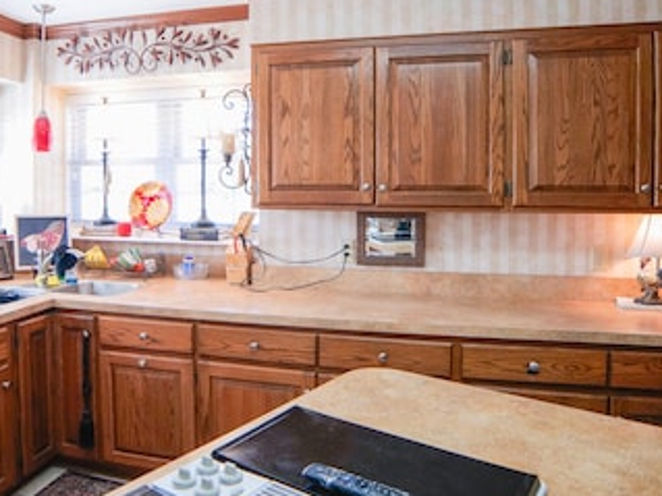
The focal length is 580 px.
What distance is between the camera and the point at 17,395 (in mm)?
2465

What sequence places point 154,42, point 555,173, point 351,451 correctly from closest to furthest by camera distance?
point 351,451, point 555,173, point 154,42

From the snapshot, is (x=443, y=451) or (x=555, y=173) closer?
(x=443, y=451)

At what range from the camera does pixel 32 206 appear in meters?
3.31

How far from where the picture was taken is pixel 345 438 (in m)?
1.16

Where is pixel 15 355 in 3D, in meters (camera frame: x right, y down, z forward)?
(-1.40, 0.48, 2.43)

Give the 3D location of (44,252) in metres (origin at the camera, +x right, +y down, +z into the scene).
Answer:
(-1.59, 0.02, 3.03)

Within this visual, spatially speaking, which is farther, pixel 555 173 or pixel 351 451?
pixel 555 173

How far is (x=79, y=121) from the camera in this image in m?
3.48

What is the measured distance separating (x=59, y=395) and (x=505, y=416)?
2174mm

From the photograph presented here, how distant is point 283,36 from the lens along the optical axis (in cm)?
273

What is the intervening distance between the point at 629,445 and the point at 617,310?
158 centimetres

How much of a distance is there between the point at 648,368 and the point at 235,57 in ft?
7.77

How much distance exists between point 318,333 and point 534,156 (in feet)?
3.92

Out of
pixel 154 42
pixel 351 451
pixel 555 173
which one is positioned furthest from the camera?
pixel 154 42

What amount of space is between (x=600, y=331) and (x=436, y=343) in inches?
23.4

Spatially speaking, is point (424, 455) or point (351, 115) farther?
point (351, 115)

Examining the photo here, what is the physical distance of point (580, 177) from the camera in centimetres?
257

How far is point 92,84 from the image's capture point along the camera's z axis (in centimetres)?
330

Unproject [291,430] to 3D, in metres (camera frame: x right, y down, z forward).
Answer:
(-0.09, 0.36, 1.17)

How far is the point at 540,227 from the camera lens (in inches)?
114

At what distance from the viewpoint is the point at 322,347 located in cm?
245

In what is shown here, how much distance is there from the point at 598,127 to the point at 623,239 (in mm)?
594
